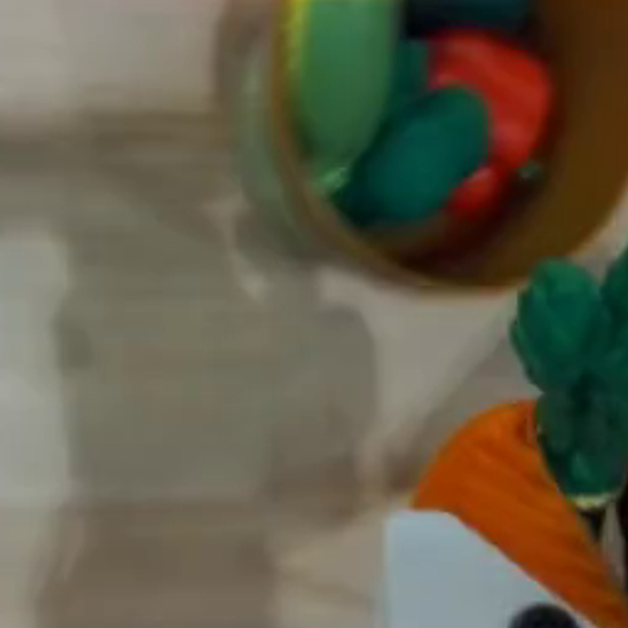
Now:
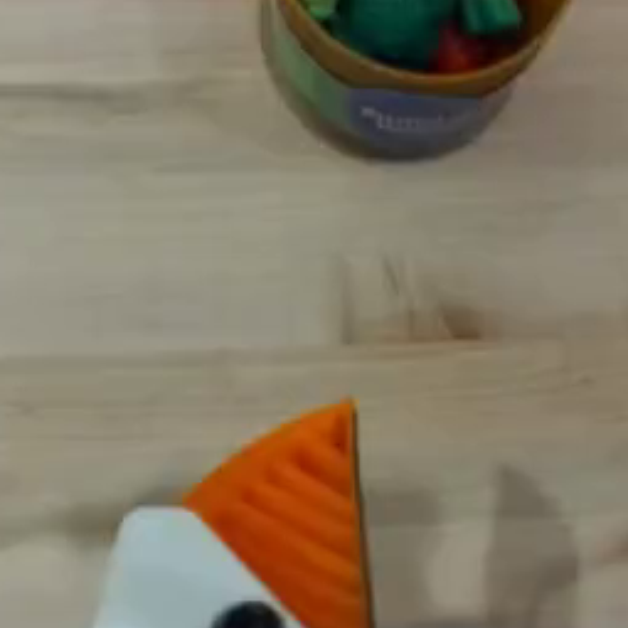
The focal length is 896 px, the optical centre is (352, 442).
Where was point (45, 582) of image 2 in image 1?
out of view
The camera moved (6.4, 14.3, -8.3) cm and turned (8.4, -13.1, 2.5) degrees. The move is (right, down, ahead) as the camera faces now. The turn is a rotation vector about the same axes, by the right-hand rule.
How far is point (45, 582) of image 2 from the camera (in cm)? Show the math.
Same point in image 1: out of view, so can't triangulate
Depth ≈ 44.5 cm
